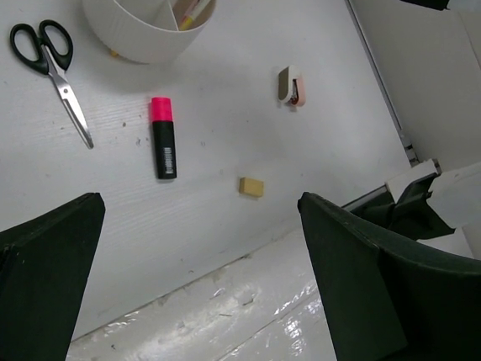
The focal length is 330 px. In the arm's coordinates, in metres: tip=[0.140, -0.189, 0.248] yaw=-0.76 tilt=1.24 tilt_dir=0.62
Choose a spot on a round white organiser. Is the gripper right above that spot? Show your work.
Round white organiser: at (150, 39)
Where the gripper would land: (103, 238)
Error right in the picture ≈ 0.017 m
Error up in the picture ≈ 0.210 m
Picture right, in the arm's axes = (cos(yaw), sin(yaw)) = (cos(-0.76), sin(-0.76)) = (0.725, -0.689)
Picture up, in the arm's axes = (-sin(yaw), cos(yaw)) = (0.689, 0.725)
Move = error right × picture right + error up × picture up = 0.017 × (0.725, -0.689) + 0.210 × (0.689, 0.725) = (0.157, 0.141) m
Target = tip + move = (0.140, -0.189) + (0.157, 0.141) = (0.297, -0.048) m
Length of the move = √(0.157² + 0.141²) = 0.211 m
Lined up (within 0.02 m)? 0.211 ≥ 0.02, so no
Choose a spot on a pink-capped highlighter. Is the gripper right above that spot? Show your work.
Pink-capped highlighter: at (160, 106)
Where the gripper would land: (103, 238)
Error right in the picture ≈ 0.052 m
Error up in the picture ≈ 0.163 m
Picture right, in the arm's axes = (cos(yaw), sin(yaw)) = (cos(-0.76), sin(-0.76)) = (0.725, -0.689)
Picture up, in the arm's axes = (-sin(yaw), cos(yaw)) = (0.689, 0.725)
Move = error right × picture right + error up × picture up = 0.052 × (0.725, -0.689) + 0.163 × (0.689, 0.725) = (0.150, 0.082) m
Target = tip + move = (0.140, -0.189) + (0.150, 0.082) = (0.290, -0.107) m
Length of the move = √(0.150² + 0.082²) = 0.171 m
Lined up (within 0.02 m)? 0.171 ≥ 0.02, so no
